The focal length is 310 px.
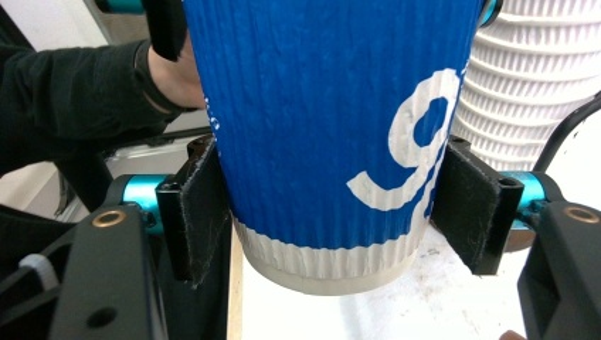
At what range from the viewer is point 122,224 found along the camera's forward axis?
68 millimetres

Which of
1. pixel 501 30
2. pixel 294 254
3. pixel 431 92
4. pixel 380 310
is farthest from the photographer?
pixel 380 310

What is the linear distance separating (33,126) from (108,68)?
12.0cm

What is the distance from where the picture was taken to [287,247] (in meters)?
0.085

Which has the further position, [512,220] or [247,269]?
[247,269]

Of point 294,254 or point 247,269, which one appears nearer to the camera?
point 294,254

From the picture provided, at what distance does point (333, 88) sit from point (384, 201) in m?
0.032

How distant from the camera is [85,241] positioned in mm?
62

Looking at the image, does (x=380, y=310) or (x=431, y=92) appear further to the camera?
(x=380, y=310)

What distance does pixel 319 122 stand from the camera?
0.211 feet

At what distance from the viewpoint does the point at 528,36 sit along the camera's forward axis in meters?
0.155

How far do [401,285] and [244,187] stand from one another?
20.0 cm

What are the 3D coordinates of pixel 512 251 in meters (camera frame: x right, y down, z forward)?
(0.167, 0.064, 0.240)

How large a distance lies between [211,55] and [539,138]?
201 millimetres

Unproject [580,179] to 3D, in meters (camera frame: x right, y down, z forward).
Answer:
(0.260, 0.008, 0.283)

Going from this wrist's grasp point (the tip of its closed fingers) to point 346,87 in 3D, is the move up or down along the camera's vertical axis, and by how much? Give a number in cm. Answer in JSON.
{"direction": "up", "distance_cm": 2.5}

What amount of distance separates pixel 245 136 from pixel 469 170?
2.42 inches

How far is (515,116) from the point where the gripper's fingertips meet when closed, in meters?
0.144

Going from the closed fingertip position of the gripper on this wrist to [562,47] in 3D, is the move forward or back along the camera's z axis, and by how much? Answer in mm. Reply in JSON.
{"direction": "forward", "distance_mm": 39}

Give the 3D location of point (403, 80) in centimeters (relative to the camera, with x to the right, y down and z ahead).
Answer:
(2.0, -1.8, 6.1)

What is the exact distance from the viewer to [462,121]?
21.1cm

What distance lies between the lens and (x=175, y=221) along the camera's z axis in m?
0.076

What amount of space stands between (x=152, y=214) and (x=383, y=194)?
0.060 m

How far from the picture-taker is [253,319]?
0.774 feet

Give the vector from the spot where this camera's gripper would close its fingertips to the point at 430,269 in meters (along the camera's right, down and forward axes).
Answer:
(0.094, 0.070, 0.130)

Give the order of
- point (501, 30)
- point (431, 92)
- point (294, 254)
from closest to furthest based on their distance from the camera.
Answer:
1. point (431, 92)
2. point (294, 254)
3. point (501, 30)

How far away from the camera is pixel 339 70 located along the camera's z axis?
59 millimetres
